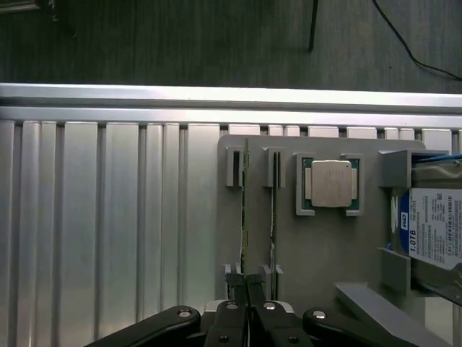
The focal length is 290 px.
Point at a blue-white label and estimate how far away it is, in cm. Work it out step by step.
Pixel: (433, 228)
Edge pixels: (430, 189), (430, 263)
Size in the image = 263 − 189 = 74 px
Actual size ≈ 5.8 cm
Depth = focal length × actual size ÷ size in the image = 290 × 5.8 ÷ 74 = 22.7 cm
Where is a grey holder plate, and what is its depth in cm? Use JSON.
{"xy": [325, 253], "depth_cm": 27.1}
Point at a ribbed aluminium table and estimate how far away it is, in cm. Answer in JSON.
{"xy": [102, 217], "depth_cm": 27.4}
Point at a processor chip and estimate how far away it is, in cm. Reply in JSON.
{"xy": [331, 183], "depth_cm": 26.0}
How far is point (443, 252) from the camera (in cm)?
20.6
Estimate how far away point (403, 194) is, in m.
0.251
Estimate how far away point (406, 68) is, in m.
1.182
